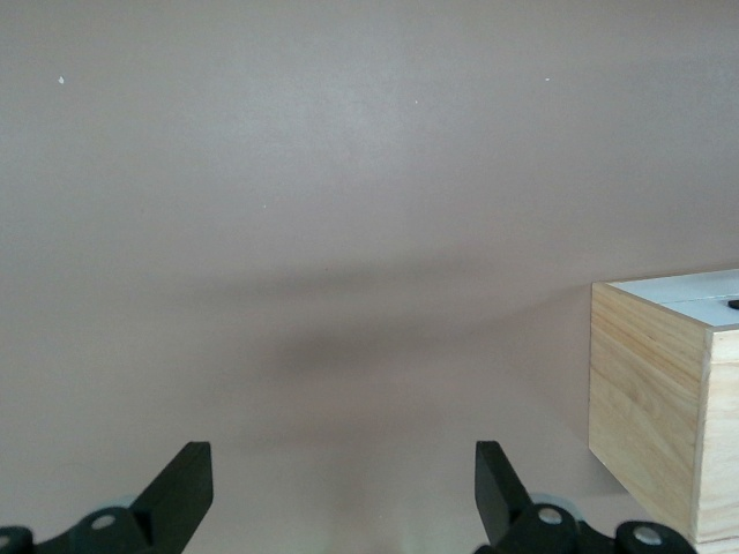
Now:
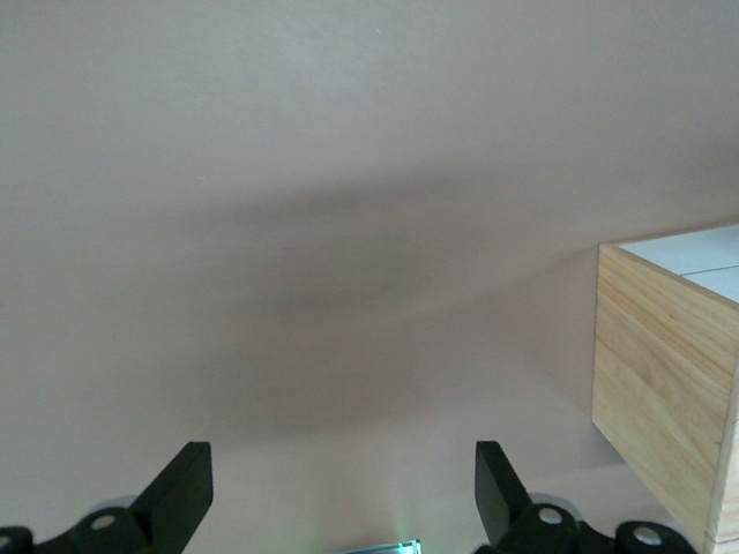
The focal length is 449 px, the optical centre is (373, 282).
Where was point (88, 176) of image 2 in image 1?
[176, 197]
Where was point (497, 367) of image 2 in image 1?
[502, 388]
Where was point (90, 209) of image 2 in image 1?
[173, 224]
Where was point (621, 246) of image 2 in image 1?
[611, 284]
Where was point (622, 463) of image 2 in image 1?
[618, 490]
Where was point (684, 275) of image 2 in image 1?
[661, 303]
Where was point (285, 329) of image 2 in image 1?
[320, 339]
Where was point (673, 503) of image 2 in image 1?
[661, 513]
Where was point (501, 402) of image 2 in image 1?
[505, 422]
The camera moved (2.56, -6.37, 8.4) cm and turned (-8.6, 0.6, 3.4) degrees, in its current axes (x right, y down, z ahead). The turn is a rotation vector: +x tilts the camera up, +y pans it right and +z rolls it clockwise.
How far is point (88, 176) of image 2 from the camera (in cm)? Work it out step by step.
In image 1: (176, 197)
Lens distortion: small
With the camera's turn undone = (176, 197) rotated by (8.6, -0.6, -3.4) degrees = (156, 137)
Parallax in x = 156 - 88 = 68 px
Pixels from centre = 156 - 373 = -217 px
Depth = (focal length * move right - pixels from centre * move ahead) / parallax = (449 * 2.56 - (-217) * 8.4) / 68 = (1149.44 - (-1822.8)) / 68 = 2972.24 / 68 = 43.7 cm
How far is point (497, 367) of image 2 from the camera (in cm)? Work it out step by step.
In image 1: (502, 388)
Lens distortion: small
With the camera's turn undone = (502, 388) rotated by (8.6, -0.6, -3.4) degrees = (498, 311)
Parallax in y = 311 - 367 = -56 px
Pixels from centre = 311 - 282 = 29 px
Depth = (focal length * move down - pixels from centre * move ahead) / parallax = (449 * (-6.37) - 29 * 8.4) / (-56) = (-2860.13 - 243.6) / (-56) = -3103.73 / (-56) = 55.4 cm
